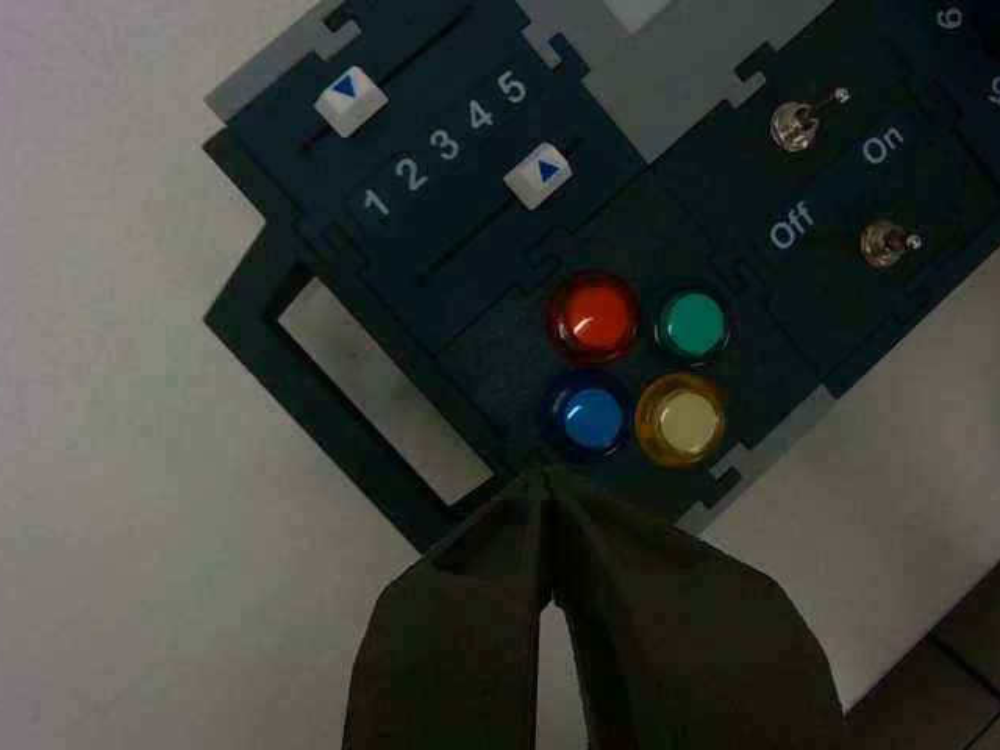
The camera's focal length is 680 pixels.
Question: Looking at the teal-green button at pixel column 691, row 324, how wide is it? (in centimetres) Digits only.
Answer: 2.4

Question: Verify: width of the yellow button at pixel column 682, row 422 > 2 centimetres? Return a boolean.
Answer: True

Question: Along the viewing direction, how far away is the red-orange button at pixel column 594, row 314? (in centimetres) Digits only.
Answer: 22.0

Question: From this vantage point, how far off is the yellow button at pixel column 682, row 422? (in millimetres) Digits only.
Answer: 226

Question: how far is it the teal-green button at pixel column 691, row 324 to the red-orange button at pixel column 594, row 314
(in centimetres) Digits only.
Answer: 3.3

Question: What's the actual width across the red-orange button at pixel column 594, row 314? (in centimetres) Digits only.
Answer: 3.0

